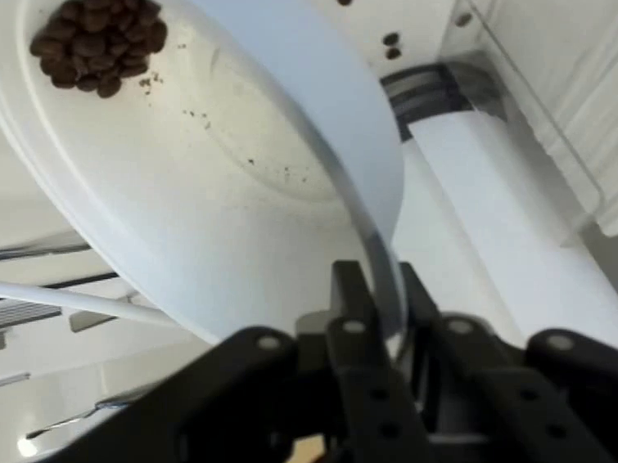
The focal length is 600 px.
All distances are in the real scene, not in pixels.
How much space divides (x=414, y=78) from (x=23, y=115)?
0.978ft

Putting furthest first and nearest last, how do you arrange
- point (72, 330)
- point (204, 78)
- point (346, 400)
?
point (72, 330)
point (204, 78)
point (346, 400)

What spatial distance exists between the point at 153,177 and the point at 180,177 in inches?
0.43

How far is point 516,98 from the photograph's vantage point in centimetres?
39.5

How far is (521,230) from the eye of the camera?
373 millimetres

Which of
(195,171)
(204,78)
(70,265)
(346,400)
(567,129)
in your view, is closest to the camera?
(346,400)

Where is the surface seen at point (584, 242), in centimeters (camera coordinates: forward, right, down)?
(40.6, 17.9, 0.7)

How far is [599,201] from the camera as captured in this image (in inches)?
13.63

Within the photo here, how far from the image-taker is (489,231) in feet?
1.224

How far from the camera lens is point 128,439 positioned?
90 millimetres

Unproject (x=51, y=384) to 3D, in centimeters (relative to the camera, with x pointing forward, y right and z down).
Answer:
(69.3, -30.6, 18.3)

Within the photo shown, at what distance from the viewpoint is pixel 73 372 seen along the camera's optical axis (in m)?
0.683

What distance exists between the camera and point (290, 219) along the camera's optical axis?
239 millimetres

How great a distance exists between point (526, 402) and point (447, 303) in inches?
11.81

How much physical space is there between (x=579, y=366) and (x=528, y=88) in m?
0.299

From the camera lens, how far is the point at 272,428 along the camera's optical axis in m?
0.121

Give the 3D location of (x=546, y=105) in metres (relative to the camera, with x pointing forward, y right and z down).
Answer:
(0.370, 0.140, -0.075)

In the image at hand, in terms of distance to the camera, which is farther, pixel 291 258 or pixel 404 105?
pixel 404 105

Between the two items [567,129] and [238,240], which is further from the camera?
[567,129]

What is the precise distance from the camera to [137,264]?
0.239 m

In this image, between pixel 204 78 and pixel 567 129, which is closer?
pixel 204 78

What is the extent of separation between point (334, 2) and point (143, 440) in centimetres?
30.7

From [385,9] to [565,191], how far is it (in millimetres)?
153
